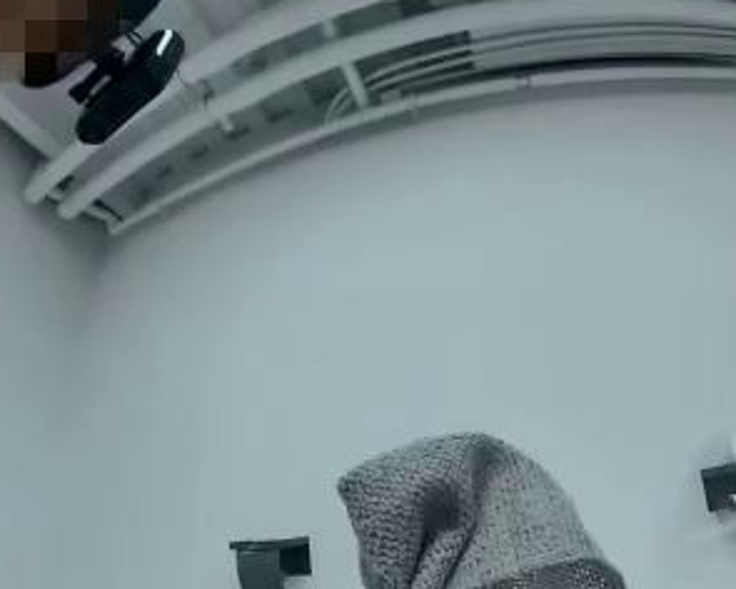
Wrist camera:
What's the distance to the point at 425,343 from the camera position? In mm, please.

1050 mm

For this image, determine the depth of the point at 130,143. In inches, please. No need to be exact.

68 in

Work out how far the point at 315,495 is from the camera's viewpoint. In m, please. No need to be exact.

0.92 m

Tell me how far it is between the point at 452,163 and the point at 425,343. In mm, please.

724 mm

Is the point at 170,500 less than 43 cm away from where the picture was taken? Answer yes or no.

no

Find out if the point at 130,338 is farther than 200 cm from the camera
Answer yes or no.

no

